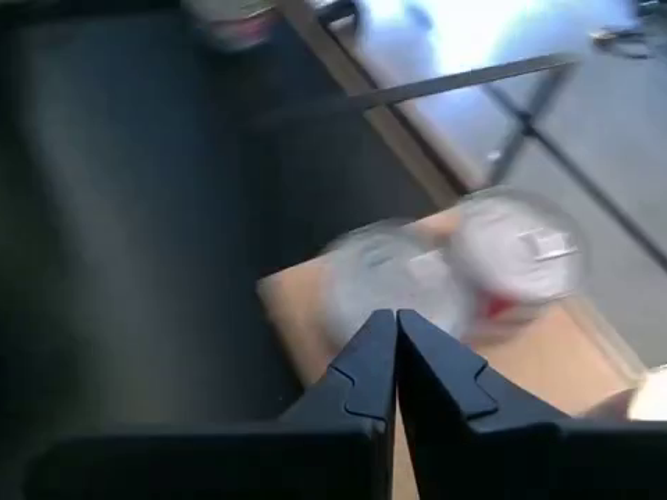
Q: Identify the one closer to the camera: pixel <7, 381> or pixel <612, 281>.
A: Pixel <7, 381>.
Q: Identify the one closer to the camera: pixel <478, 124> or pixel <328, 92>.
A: Pixel <328, 92>.
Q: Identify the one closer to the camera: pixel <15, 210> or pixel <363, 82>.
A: Pixel <15, 210>.
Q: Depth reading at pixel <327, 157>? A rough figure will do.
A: 45 cm.
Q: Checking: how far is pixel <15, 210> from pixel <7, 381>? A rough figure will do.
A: 14 cm.
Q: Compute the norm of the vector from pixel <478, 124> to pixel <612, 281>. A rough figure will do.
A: 77 cm.
